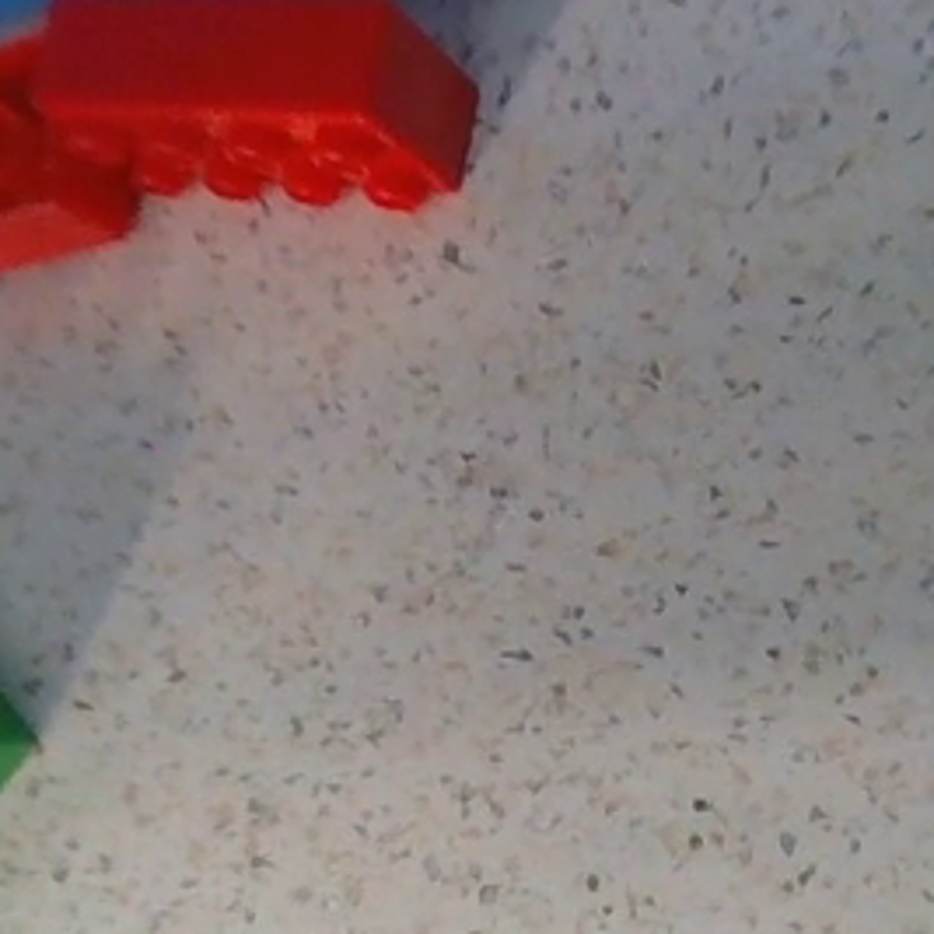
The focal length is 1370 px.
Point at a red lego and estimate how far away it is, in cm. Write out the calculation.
Location: (320, 96)
Opposite edges: (36, 85), (473, 105)
Size in the image = √((473 - 36)² + (105 - 85)²) = 437 px
True size ≈ 7.0 cm
Distance = focal length × true size / size in the image = 1370 × 7.0 / 437 = 21.9 cm
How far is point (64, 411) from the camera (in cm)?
25.3
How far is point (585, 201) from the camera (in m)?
0.221
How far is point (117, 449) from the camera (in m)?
0.248
